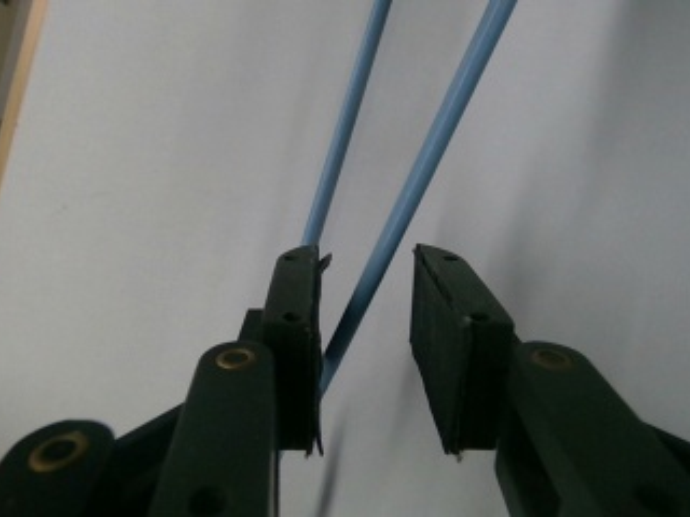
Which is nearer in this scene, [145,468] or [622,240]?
[145,468]

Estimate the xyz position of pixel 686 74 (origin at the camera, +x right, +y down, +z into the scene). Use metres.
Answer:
(0.075, -0.041, 0.107)

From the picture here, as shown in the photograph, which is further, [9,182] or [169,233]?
[9,182]

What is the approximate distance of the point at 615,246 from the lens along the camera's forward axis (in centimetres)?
10.9

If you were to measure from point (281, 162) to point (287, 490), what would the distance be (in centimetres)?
11.0

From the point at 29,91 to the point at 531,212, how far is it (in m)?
0.329

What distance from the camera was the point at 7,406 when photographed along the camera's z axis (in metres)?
0.251

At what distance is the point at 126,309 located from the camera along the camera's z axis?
205 millimetres

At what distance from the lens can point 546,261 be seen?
116mm

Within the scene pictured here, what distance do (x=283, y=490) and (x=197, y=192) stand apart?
117 millimetres

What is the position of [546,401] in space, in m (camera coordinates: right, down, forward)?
(0.025, 0.018, 0.061)

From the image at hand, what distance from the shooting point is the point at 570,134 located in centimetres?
11.8

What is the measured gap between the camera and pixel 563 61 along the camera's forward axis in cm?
12.1

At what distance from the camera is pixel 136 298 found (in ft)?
0.662

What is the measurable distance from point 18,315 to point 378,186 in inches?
9.39

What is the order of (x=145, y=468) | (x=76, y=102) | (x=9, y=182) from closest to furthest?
(x=145, y=468)
(x=76, y=102)
(x=9, y=182)

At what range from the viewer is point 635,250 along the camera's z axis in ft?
0.351

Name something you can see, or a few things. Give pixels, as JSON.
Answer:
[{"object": "wire hanger", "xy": [423, 162]}]
